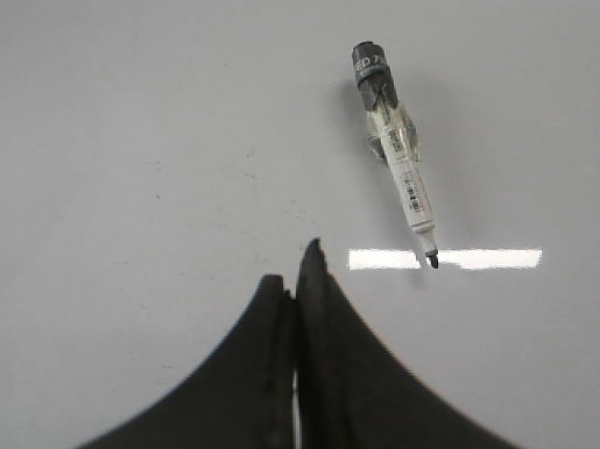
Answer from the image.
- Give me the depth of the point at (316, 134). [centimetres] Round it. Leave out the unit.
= 35
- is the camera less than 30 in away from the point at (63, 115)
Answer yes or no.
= yes
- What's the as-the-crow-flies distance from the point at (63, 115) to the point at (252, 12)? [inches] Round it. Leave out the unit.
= 5
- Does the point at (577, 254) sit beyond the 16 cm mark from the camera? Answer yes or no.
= yes
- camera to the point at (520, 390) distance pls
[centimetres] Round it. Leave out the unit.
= 32
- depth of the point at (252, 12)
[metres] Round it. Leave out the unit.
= 0.36
